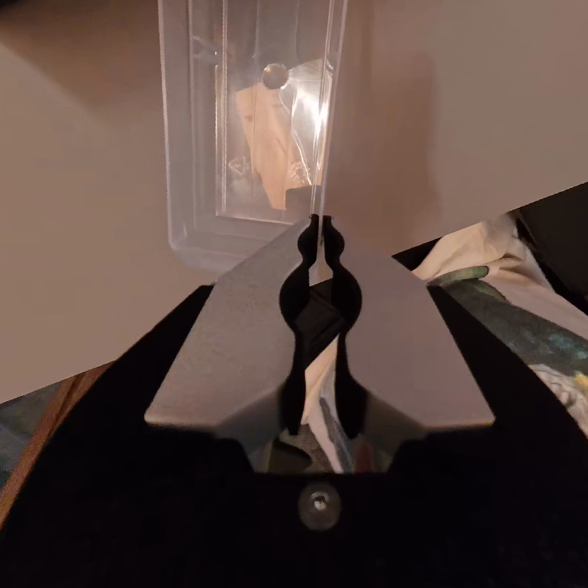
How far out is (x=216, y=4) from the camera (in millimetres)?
148

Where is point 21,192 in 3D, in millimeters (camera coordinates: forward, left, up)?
(249, 178, 69)

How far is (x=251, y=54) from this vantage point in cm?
15.8

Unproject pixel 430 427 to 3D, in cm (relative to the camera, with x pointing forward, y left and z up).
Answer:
(6.5, -2.4, -2.3)

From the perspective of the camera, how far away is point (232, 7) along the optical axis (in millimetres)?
150

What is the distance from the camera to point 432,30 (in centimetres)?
19.4

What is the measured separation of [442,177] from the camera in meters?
0.26

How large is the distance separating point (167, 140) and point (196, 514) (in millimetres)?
145

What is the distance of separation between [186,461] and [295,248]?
0.07 m

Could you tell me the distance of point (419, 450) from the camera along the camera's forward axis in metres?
0.06

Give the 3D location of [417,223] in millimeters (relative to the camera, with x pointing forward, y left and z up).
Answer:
(280, -101, 58)

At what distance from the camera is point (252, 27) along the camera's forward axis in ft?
0.50

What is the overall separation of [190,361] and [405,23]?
223 millimetres

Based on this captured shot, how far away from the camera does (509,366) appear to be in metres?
0.07

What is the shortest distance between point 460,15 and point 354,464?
47.1 centimetres

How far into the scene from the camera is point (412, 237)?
0.29 meters

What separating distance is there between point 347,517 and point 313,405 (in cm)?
48.5
